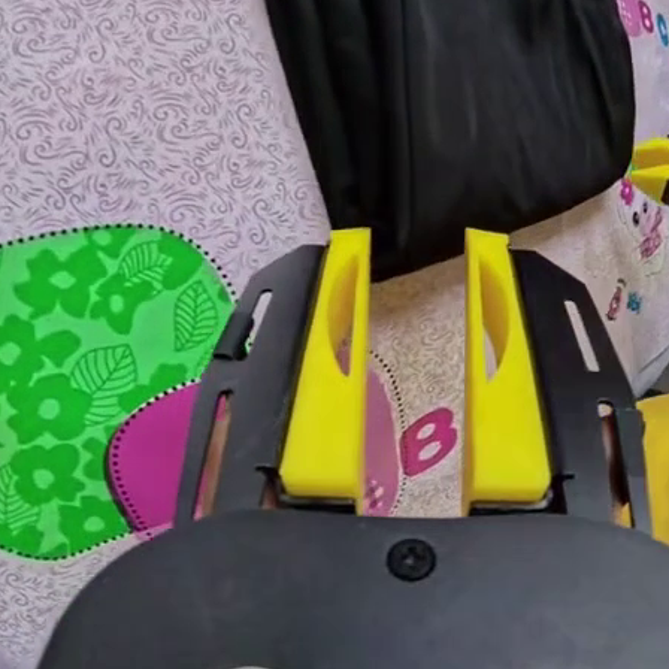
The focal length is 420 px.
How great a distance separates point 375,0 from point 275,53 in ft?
0.182

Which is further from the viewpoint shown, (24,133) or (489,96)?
(489,96)

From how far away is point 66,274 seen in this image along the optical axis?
0.137 m

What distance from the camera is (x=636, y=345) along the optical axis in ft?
1.304

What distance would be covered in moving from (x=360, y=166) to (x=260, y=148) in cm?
4.8

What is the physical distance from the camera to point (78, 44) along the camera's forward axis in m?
0.114

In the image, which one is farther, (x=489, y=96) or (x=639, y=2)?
(x=639, y=2)

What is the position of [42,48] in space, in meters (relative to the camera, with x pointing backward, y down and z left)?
(-0.108, -0.092, 0.109)

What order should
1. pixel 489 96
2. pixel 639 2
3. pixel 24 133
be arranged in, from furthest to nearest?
pixel 639 2
pixel 489 96
pixel 24 133

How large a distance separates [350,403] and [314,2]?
17.0 cm

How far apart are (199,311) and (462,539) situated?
13.5cm

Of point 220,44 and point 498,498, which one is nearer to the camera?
point 498,498

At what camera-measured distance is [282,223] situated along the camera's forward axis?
0.172 metres

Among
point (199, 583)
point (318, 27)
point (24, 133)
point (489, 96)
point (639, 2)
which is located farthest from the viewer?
point (639, 2)

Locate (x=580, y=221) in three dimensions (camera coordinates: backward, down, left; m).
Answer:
(-0.297, -0.086, -0.199)

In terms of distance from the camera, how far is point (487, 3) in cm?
17.8

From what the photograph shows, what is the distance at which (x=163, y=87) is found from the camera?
13.4 cm

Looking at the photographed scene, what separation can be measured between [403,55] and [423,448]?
0.696 ft

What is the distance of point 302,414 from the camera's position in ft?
0.261

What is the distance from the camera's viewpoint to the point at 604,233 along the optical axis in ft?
1.046

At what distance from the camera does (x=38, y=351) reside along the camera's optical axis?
13.8 centimetres

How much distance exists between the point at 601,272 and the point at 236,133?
33.0cm

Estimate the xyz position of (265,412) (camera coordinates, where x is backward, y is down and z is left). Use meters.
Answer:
(-0.080, 0.015, 0.013)
